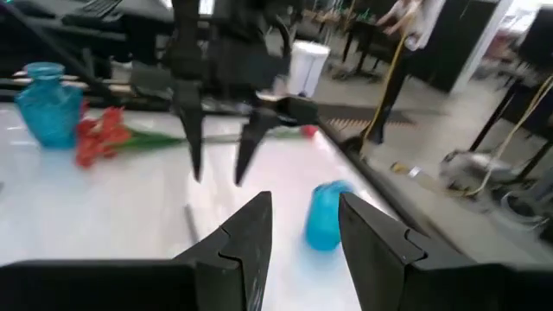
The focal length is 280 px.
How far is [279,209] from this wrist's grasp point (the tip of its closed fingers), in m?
0.365

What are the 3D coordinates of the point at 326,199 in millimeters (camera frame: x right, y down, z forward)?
(63, 57, 381)

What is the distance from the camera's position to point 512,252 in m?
1.943

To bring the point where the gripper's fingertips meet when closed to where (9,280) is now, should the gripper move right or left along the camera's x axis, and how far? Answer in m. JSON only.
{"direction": "left", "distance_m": 0.044}

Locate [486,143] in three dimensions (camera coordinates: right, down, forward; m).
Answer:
(2.506, -0.167, 3.351)

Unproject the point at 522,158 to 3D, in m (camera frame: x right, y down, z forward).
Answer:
(2.655, 0.010, 3.028)

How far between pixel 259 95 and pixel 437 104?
5.812 meters

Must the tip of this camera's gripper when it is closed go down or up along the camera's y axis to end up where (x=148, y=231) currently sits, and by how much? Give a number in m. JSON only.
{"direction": "down", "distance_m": 0.080}

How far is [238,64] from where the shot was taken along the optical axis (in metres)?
0.253

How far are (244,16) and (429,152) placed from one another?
3.436 metres

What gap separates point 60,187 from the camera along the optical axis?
401 millimetres

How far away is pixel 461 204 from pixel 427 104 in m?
3.191

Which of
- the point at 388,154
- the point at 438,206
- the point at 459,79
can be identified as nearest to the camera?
the point at 438,206

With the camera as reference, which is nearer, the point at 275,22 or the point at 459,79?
the point at 275,22

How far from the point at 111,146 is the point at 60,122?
0.080 m

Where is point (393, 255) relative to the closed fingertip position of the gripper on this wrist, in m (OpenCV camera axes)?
(0.015, 0.004, -0.046)

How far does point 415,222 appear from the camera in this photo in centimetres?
49.6

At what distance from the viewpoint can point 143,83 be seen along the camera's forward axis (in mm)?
246

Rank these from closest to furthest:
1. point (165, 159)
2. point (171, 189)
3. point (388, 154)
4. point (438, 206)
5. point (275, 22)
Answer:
point (275, 22) < point (171, 189) < point (165, 159) < point (438, 206) < point (388, 154)

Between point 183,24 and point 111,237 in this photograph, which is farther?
point 111,237

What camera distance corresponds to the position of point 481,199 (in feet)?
8.239

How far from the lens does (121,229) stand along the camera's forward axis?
1.194 ft

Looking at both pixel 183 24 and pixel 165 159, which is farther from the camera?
pixel 165 159

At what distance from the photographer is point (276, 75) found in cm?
24.6

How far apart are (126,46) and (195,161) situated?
2.882 feet

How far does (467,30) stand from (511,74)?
2.996m

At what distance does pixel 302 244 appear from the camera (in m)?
0.413
